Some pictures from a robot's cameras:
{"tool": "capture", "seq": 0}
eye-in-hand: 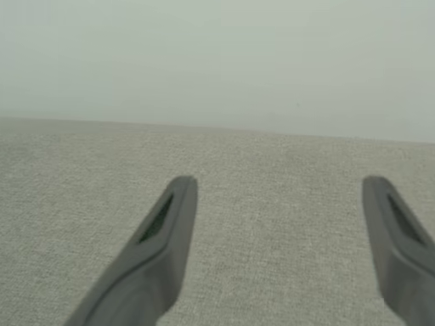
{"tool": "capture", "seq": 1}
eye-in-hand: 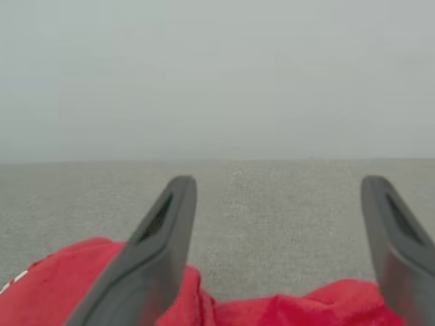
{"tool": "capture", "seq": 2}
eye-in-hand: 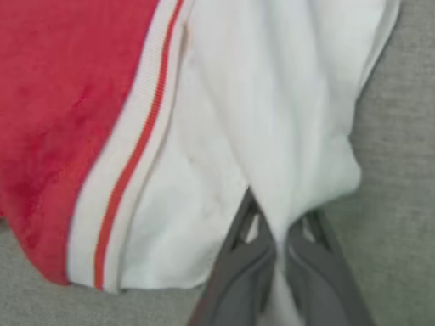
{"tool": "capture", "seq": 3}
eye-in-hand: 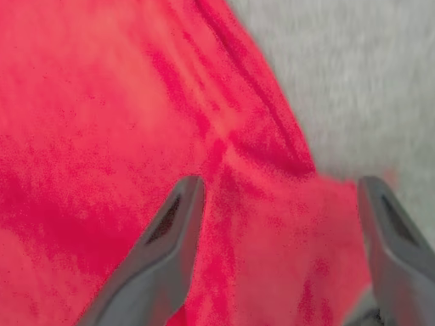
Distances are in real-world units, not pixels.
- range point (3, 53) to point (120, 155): 5 cm
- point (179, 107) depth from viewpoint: 13 cm
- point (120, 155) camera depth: 14 cm
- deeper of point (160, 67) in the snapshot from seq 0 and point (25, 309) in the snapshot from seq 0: point (160, 67) in the snapshot from seq 0
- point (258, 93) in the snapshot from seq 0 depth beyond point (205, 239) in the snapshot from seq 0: 34 cm
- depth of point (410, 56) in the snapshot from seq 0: 55 cm
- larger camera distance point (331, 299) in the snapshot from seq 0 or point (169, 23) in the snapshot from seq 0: point (169, 23) in the snapshot from seq 0
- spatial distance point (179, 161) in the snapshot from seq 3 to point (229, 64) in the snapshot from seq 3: 4 cm
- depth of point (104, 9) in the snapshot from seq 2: 16 cm
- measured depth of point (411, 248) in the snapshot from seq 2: 11 cm
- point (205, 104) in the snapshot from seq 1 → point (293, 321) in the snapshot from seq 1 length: 46 cm
